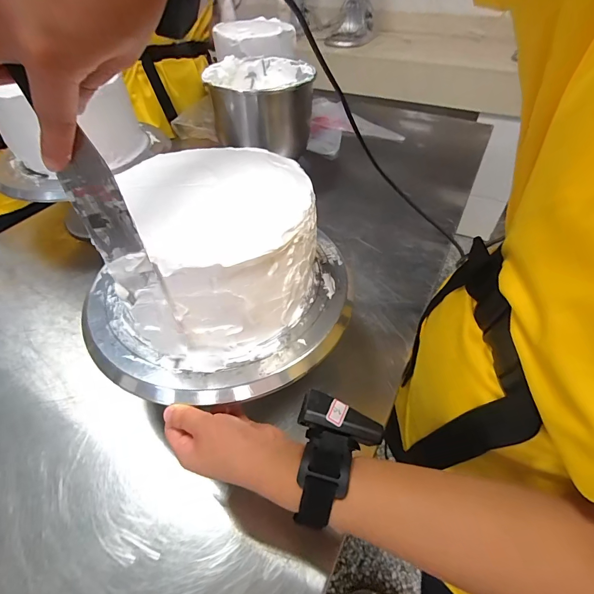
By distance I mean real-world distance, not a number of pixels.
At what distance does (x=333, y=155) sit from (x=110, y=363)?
0.763 meters

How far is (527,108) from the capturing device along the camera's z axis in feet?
0.830

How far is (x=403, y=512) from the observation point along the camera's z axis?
22.6cm

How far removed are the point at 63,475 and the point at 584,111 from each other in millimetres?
540

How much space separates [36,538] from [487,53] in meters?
2.210

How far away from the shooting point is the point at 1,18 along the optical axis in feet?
0.425

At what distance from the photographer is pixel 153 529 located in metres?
0.345

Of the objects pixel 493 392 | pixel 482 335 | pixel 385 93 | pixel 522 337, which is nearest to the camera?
pixel 522 337

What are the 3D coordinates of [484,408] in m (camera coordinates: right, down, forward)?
(0.145, 0.086, 0.265)

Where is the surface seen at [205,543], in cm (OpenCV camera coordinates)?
(-8.9, 24.2, 33.6)

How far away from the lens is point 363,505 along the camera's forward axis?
233 millimetres

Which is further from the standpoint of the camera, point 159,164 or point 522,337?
point 159,164

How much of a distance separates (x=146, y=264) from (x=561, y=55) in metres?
0.314

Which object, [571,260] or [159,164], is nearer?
[571,260]

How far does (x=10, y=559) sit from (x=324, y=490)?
329 mm

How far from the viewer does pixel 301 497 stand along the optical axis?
0.241m

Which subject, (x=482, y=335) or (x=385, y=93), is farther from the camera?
(x=385, y=93)

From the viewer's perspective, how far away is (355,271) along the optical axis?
1.936 ft

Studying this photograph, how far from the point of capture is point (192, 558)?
0.328 metres

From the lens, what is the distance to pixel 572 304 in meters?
0.181

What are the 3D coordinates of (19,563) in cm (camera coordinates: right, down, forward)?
(-26.5, 25.4, 32.7)

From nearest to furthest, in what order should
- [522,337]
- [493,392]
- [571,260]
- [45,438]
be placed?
[571,260], [522,337], [493,392], [45,438]

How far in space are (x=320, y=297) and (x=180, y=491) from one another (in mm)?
255
